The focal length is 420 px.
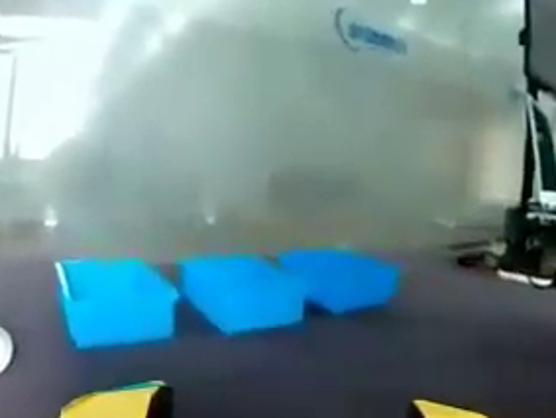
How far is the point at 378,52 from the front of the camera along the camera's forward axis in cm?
93.8

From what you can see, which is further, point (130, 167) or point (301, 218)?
point (301, 218)

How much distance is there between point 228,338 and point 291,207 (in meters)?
0.431

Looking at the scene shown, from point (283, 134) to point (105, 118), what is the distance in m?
0.358

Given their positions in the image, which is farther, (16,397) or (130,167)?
(130,167)

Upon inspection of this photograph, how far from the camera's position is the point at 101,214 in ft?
2.263

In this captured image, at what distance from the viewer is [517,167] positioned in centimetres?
129.0

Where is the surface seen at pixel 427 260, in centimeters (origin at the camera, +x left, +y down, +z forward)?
(-36.5, 12.3, 97.0)

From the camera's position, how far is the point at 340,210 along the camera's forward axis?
0.934 m

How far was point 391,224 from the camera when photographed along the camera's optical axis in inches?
39.88

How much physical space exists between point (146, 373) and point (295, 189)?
0.565 m

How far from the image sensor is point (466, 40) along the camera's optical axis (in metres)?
1.096

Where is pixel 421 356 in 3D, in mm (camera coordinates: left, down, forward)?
(-166, 171, 444)

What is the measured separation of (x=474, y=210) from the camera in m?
1.178

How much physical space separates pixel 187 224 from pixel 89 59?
1.169ft

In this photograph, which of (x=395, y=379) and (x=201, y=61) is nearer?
(x=395, y=379)

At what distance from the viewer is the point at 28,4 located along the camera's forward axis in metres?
0.578

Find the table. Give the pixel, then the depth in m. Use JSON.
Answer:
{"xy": [301, 352], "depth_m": 0.454}
